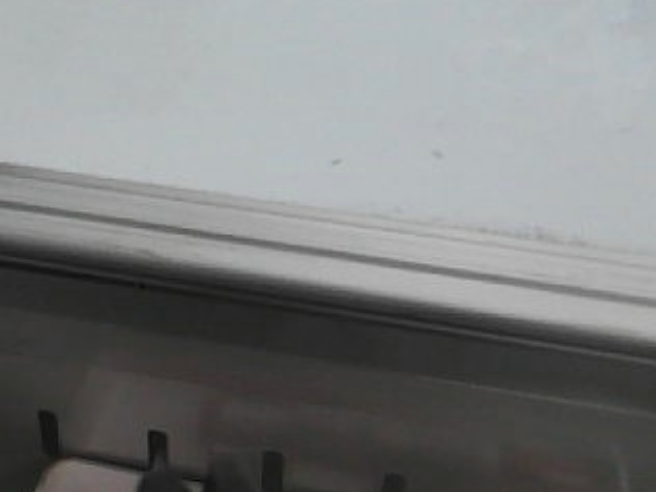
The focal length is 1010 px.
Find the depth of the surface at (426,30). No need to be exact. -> Maybe 24cm.
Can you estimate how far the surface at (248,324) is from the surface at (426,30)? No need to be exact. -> That's roughly 9cm.
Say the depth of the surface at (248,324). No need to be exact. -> 27cm from the camera.
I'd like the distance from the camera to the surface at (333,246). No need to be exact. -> Roughly 23cm from the viewpoint.
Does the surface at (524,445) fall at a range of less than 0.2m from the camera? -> Nope
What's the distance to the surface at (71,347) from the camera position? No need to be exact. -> 30cm or so.
